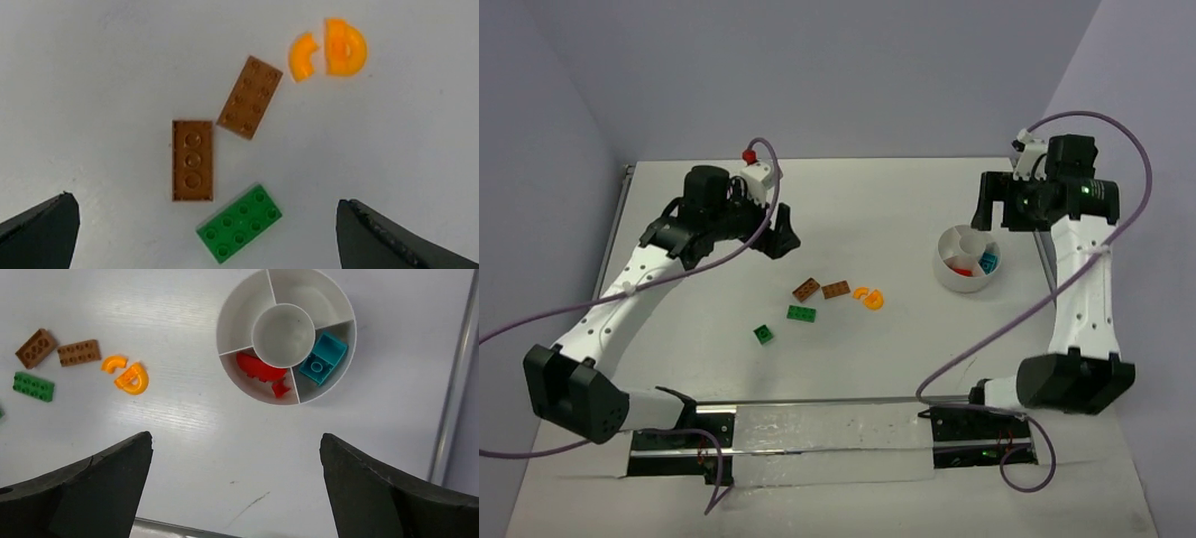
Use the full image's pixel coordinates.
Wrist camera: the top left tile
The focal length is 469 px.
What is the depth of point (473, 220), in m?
0.410
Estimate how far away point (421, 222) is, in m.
0.402
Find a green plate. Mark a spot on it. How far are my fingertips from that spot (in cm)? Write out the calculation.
Where the fingertips would meet: pixel (205, 207), depth ≈ 14.9 cm
Green plate: pixel (238, 224), depth ≈ 36.9 cm
Forward = object depth - fingertip depth = 36.9 - 14.9 = 22.0 cm
Right of the fingertips ≈ 1.7 cm
Down from the fingertips ≈ 4.0 cm
Total distance = sqrt(forward^2 + right^2 + down^2) = sqrt(22.0^2 + 1.7^2 + 4.0^2) = 22.4 cm
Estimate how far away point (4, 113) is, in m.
0.358
